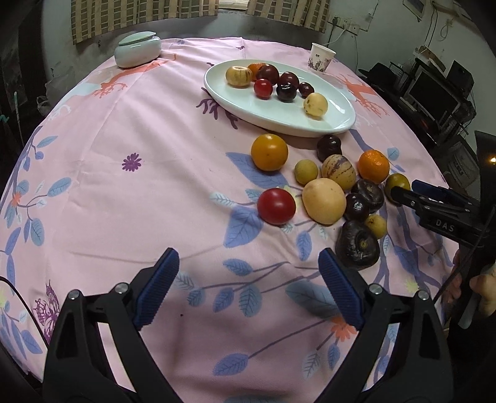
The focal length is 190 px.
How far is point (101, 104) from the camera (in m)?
0.24
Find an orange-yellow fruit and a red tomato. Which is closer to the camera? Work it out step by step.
Orange-yellow fruit: at (268, 152), depth: about 18.1 cm
Red tomato: at (275, 205), depth: about 14.9 cm
Compare the depths: 14.9 < 18.1
Closer: red tomato
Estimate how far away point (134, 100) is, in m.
0.25
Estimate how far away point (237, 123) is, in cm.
23.3
